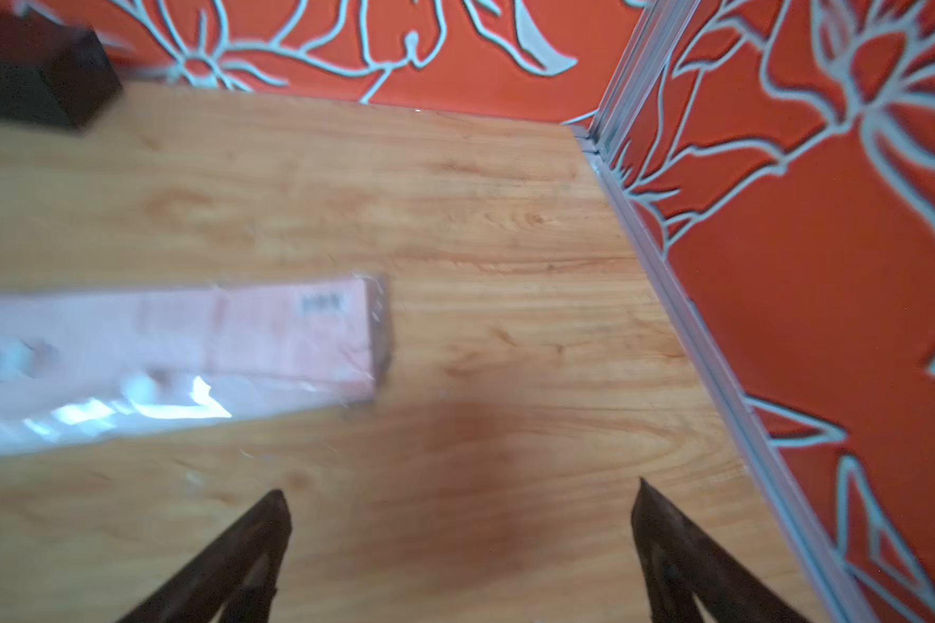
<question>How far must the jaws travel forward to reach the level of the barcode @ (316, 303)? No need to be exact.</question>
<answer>0.14m</answer>
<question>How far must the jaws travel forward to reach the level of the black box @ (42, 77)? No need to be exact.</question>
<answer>0.22m</answer>
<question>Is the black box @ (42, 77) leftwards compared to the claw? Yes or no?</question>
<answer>yes</answer>
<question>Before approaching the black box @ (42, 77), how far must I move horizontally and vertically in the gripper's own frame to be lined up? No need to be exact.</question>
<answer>left by 0.29m / up by 0.11m</answer>
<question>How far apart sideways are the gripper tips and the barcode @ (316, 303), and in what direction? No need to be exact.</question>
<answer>left by 0.10m</answer>
